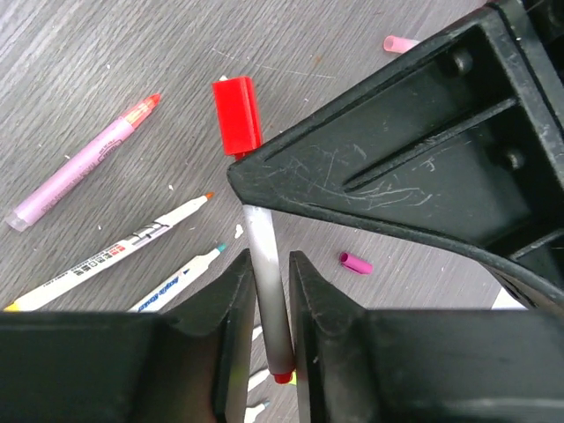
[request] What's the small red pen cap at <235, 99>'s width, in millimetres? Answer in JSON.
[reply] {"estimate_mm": 13}
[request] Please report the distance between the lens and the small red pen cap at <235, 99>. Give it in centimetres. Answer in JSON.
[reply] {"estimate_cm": 10.7}
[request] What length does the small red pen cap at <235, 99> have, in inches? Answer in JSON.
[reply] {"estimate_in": 0.9}
